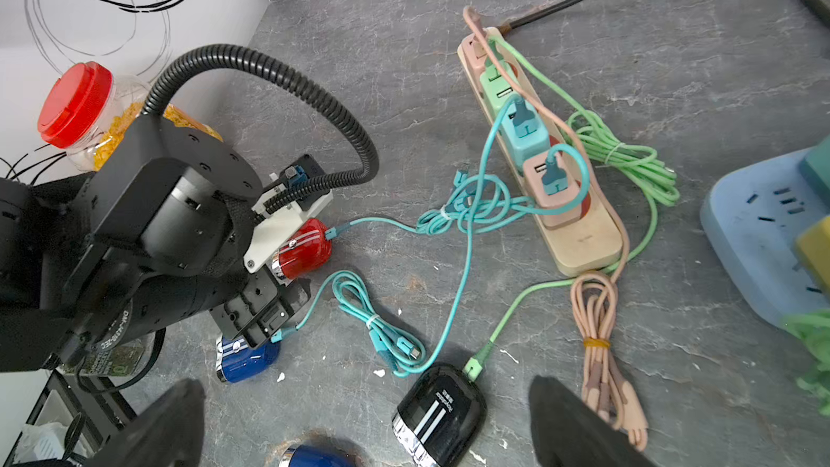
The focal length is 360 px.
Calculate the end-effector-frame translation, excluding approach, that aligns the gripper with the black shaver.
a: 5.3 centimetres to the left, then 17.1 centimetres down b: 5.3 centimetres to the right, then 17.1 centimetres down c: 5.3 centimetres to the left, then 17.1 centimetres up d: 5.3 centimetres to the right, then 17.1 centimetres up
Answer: b
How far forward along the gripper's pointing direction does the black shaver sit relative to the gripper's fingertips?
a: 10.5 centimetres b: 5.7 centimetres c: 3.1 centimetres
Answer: a
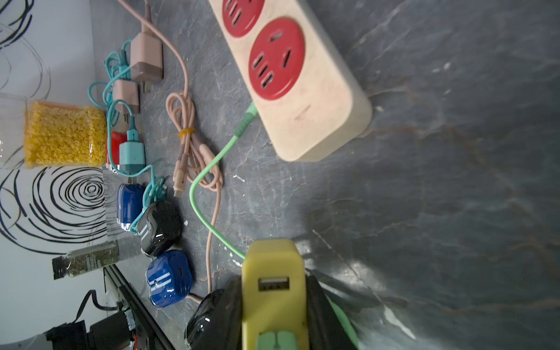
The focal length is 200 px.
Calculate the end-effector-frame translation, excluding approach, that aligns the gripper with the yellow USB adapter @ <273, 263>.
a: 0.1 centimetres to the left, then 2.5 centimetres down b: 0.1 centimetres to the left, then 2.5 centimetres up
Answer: b
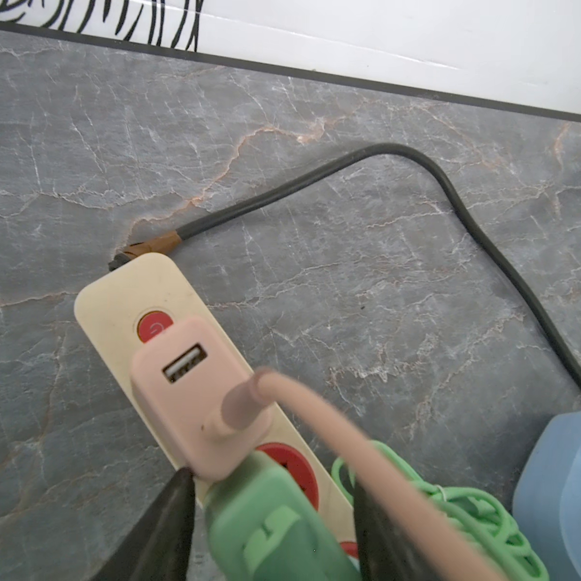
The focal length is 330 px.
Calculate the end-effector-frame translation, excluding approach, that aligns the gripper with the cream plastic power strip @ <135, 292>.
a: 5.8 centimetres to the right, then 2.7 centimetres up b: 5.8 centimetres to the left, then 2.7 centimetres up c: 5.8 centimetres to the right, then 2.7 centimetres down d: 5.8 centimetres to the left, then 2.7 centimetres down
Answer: b
